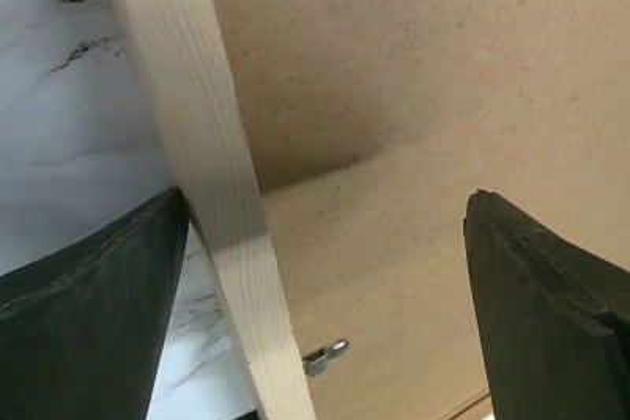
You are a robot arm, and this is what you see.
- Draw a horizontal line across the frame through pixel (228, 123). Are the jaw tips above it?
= no
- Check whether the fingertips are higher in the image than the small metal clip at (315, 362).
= yes
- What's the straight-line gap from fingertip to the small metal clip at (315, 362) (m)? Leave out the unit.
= 0.085
